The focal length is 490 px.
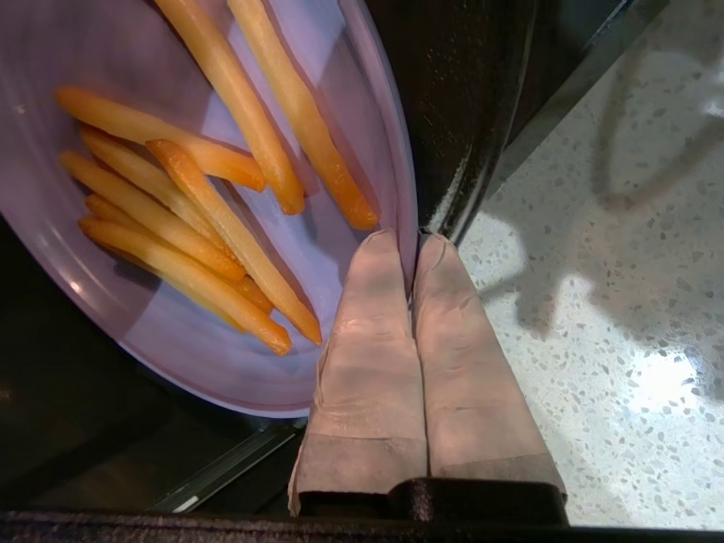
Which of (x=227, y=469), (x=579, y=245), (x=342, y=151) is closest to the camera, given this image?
(x=342, y=151)

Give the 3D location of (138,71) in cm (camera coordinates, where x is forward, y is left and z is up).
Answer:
(16.6, 7.8, 6.9)

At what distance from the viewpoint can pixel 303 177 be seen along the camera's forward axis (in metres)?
0.14

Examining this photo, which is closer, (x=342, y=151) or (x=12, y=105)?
(x=342, y=151)

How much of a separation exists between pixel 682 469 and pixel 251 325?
0.17 metres

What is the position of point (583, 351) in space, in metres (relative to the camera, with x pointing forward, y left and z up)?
(0.196, -0.090, -0.032)

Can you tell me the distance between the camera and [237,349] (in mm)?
196

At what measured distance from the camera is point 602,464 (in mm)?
206

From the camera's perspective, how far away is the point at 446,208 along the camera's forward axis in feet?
0.45

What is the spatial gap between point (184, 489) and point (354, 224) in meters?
0.19

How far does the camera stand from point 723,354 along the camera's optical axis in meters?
0.17

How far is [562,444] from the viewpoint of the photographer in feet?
0.70

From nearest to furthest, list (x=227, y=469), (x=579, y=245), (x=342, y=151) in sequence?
(x=342, y=151), (x=579, y=245), (x=227, y=469)

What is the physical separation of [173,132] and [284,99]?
5.1 centimetres

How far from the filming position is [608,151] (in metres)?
0.17

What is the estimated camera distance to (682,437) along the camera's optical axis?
0.596ft

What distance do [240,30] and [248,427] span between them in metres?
0.21

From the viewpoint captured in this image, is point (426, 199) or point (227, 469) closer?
point (426, 199)

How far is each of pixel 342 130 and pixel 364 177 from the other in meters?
0.01

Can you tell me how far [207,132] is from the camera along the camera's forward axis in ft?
0.52

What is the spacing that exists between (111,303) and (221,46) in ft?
0.42

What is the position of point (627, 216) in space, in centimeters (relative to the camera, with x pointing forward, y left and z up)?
(17.0, -9.4, 1.9)
